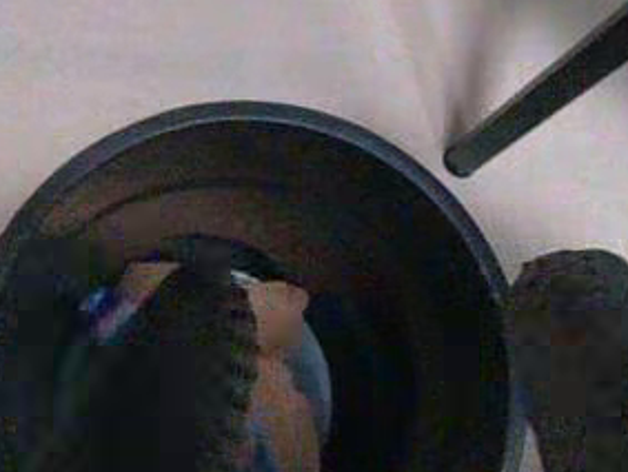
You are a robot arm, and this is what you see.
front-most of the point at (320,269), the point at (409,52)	the point at (320,269)
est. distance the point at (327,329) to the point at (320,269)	46 mm
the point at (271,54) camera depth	693 mm
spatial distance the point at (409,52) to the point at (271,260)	215 mm
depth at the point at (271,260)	611 mm
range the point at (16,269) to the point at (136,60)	305 mm
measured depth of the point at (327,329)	611 mm
